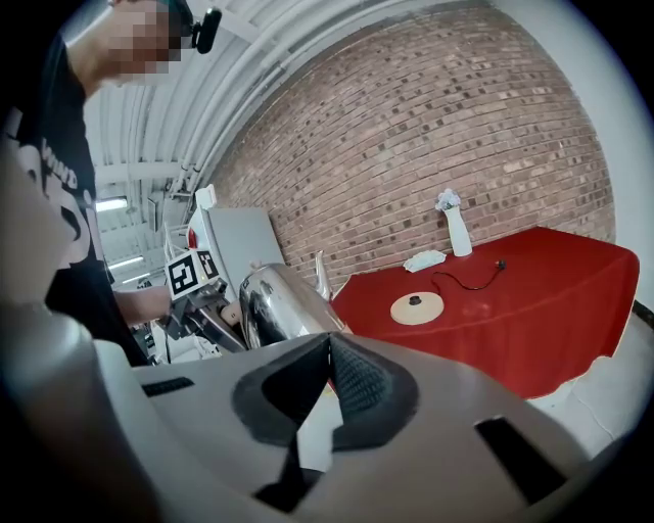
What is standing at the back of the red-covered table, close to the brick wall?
It is a white vase holding pale flowers.
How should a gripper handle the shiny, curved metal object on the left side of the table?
Grip it firmly but gently and move it slowly, since its smooth, polished surface could slip.
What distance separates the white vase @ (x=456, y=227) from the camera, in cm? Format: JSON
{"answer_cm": 61.4}
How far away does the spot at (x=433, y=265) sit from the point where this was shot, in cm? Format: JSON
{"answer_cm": 67.2}
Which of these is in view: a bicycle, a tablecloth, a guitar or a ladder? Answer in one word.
Tablecloth
